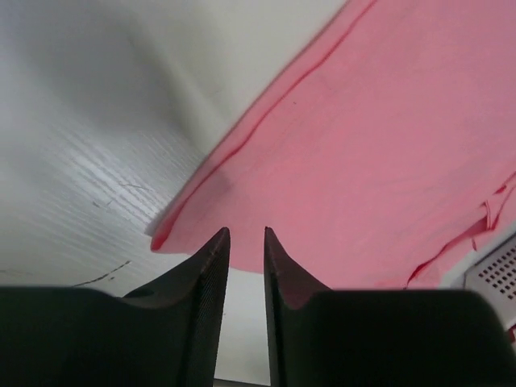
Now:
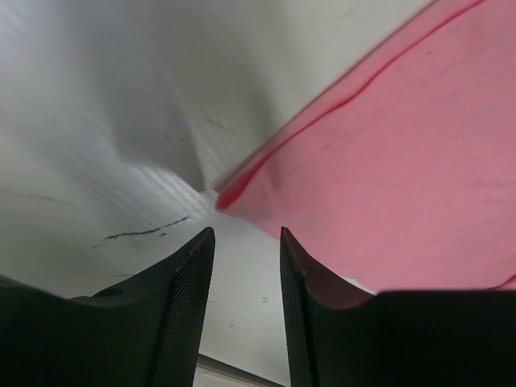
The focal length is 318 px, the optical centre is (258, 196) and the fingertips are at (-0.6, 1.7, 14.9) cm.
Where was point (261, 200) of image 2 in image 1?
[187, 236]
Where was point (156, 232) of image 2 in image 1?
[105, 278]
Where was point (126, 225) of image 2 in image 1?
[77, 277]
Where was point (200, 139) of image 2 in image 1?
[124, 199]
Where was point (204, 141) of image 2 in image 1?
[128, 200]
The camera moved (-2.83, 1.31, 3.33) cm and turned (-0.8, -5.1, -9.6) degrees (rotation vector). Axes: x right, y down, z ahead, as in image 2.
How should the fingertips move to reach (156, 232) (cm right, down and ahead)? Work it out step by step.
Same point in image 1: (105, 278)
Lens distortion: small
With the camera's turn undone = (105, 278) rotated by (0.8, 5.1, 9.6) degrees = (128, 247)
Shift in x = 128 - 156 = -28 px
Pixels from centre = 128 - 258 = -130 px
Depth = (focal length * move right - pixels from centre * move ahead) / shift = (318 * (-2.83) - (-130) * 3.33) / (-28) = (-899.94 - (-432.9)) / (-28) = -467.04 / (-28) = 16.7 cm
Right of the camera = (x - centre x) * depth / focal length = (156 - 258) * 16.7 / 318 = -5.4 cm
Down from the camera = (y - centre y) * depth / focal length = (232 - 196) * 16.7 / 318 = 1.9 cm
Offset = (right, down, depth) - fingertips = (-5.4, 1.9, 16.7) - (-0.6, 1.7, 14.9) = (-4.8, 0.2, 1.8) cm
Between the fingers? maybe
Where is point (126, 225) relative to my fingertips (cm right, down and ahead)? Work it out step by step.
Same point in image 1: (77, 277)
Lens distortion: small, but there's too little parallax to triangulate reliably
Estimated depth ~ 15.3 cm
Right of the camera = (x - centre x) * depth / focal length = (126 - 258) * 15.3 / 318 = -6.4 cm
Down from the camera = (y - centre y) * depth / focal length = (225 - 196) * 15.3 / 318 = 1.4 cm
Offset = (right, down, depth) - fingertips = (-6.4, 1.4, 15.3) - (-0.6, 1.7, 14.9) = (-5.8, -0.3, 0.4) cm
Between the fingers? no
